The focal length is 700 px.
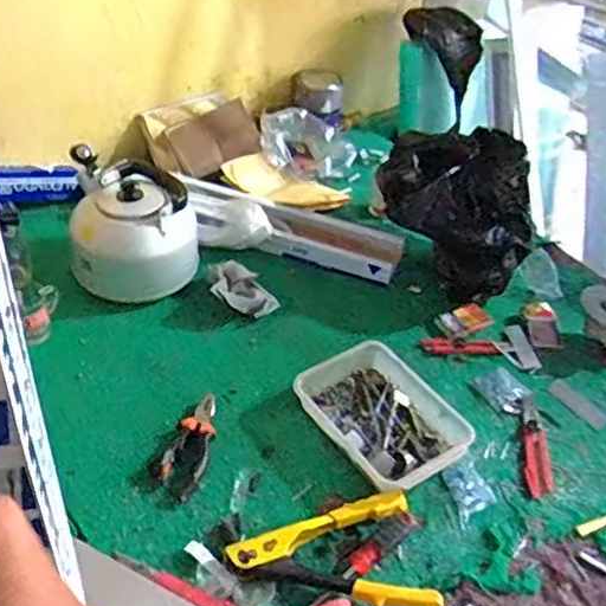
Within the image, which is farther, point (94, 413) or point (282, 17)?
point (282, 17)

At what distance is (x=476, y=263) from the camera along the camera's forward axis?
124.9 cm

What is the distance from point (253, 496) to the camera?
0.933 meters

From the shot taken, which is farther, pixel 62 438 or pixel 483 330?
pixel 483 330

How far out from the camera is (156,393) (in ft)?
3.463

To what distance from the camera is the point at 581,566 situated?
3.002 feet

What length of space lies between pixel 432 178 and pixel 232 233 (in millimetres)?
380

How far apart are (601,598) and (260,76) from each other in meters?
1.230

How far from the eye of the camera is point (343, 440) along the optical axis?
97.9 cm

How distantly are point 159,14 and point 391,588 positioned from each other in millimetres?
1132

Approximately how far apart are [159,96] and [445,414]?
0.907 m

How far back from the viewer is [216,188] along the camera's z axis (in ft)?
4.564

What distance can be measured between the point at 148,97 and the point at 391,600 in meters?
1.094

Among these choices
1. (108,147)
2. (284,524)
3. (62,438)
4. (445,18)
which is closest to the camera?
(284,524)

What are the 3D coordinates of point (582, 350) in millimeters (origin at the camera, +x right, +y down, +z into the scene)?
(466, 81, 1216)

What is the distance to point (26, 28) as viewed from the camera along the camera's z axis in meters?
1.205

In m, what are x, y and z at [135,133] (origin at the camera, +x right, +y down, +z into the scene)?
(-0.359, -0.362, 1.461)

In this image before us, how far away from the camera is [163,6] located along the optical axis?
53.93 inches

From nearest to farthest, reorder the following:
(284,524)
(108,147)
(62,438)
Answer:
(284,524) < (62,438) < (108,147)

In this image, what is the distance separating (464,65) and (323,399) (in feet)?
3.554

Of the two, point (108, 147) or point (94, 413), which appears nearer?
point (94, 413)

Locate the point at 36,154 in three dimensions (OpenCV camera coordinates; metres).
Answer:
(-0.546, -0.303, 1.379)

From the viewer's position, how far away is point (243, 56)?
5.136 feet
